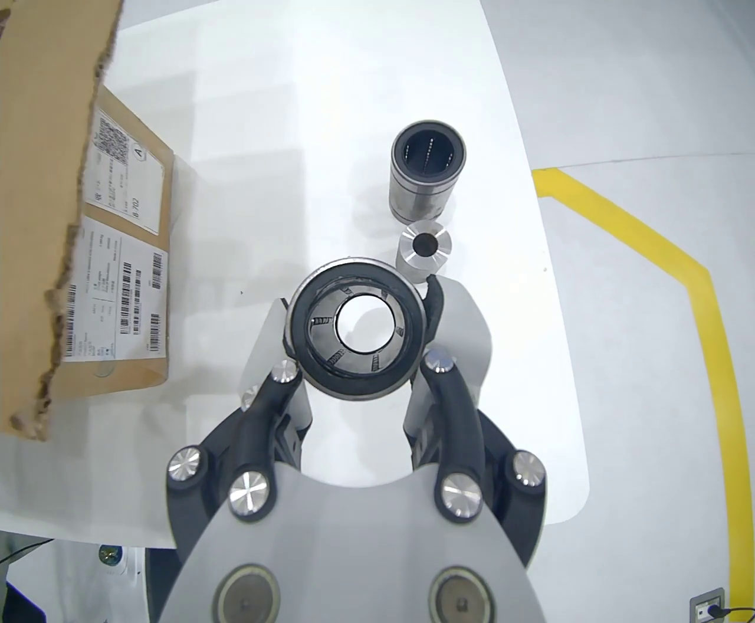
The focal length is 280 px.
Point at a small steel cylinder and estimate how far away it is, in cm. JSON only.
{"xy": [424, 248], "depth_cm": 20.4}
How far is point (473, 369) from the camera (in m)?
0.090
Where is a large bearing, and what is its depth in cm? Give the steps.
Pixel: (318, 354)
Endpoints: (333, 396), (379, 261)
Size in the image = √((379 - 333)² + (396 - 261)²) = 143 px
Actual size ≈ 5.1 cm
Depth = focal length × actual size / size in the image = 280 × 5.1 / 143 = 10.0 cm
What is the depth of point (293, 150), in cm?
27.7
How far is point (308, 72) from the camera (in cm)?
28.7
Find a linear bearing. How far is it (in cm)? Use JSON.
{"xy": [424, 177], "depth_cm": 18.9}
